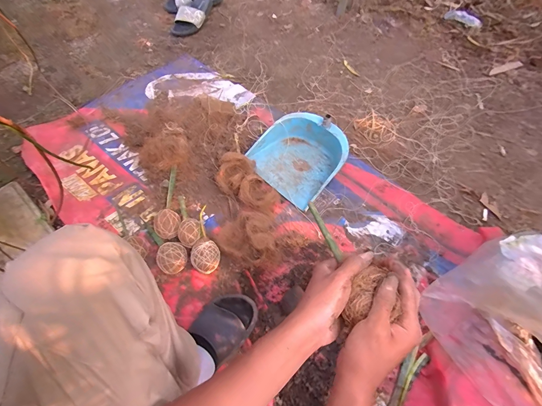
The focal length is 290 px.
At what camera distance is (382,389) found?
605mm

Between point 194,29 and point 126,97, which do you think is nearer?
point 126,97

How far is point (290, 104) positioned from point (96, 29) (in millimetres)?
1122

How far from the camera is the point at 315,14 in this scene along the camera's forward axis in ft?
4.568

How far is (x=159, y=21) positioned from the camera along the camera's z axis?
1347 mm

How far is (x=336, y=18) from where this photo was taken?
136.4cm

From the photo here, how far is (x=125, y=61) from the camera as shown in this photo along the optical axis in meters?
1.202

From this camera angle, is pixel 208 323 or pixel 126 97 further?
pixel 126 97

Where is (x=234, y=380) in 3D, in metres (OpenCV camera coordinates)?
(-0.041, 0.196, 0.327)

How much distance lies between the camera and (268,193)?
75.6cm

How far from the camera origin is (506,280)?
542mm

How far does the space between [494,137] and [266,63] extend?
853 mm

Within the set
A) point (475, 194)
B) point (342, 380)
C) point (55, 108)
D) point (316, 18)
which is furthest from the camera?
point (316, 18)

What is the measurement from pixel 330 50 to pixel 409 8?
0.494 metres

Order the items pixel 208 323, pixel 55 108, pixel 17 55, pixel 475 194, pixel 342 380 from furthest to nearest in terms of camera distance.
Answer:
pixel 17 55 → pixel 55 108 → pixel 475 194 → pixel 208 323 → pixel 342 380

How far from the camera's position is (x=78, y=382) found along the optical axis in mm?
273

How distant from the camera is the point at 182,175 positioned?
836 millimetres

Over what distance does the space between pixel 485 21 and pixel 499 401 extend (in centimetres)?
140.3

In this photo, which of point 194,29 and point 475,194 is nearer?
point 475,194

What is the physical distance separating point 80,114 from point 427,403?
125.1 centimetres

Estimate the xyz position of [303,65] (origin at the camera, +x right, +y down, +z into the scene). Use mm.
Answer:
(131, -564, 1177)

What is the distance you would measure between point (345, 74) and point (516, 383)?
1.033m

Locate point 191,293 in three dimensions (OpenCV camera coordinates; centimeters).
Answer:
(-19.7, 22.2, 71.0)
